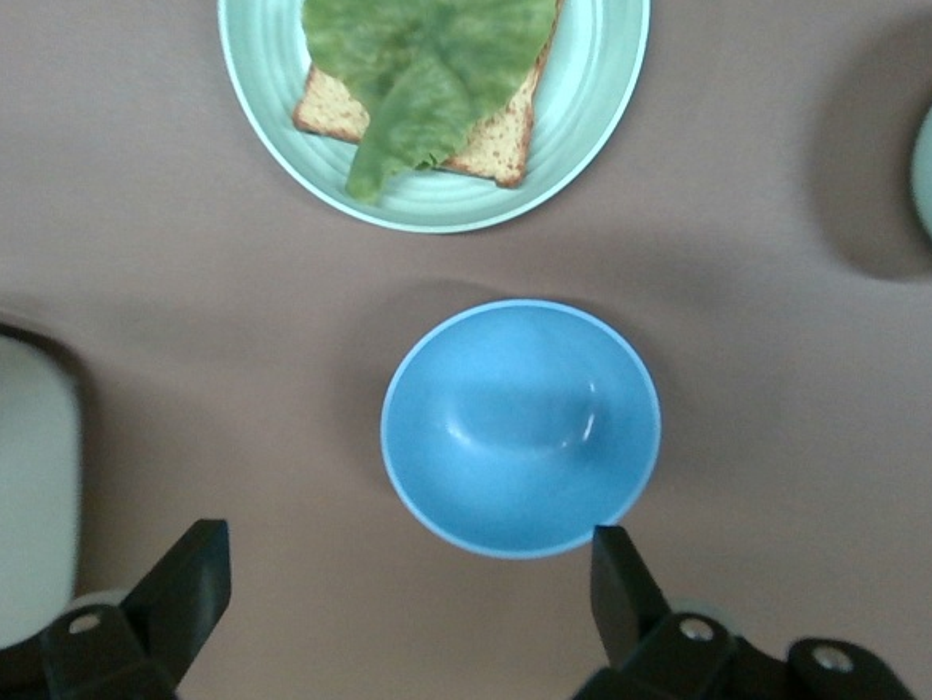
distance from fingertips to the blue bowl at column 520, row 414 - 19.3 cm.
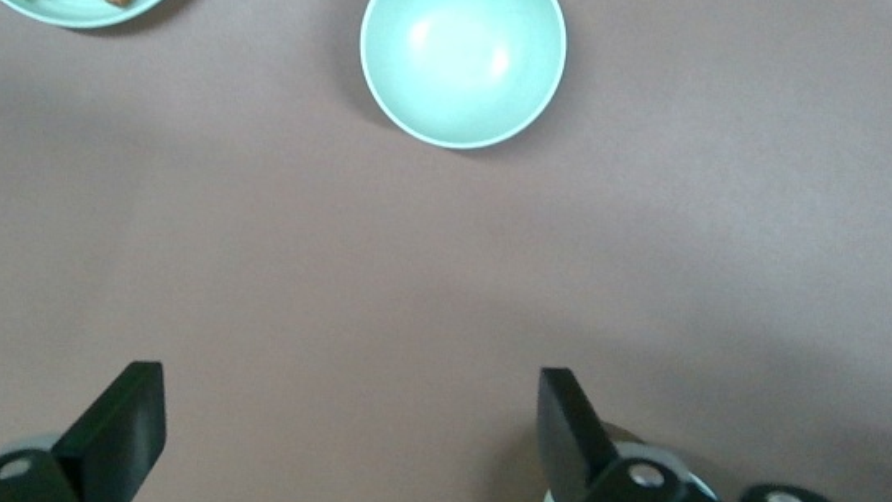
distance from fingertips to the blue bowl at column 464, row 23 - 34.4 cm.
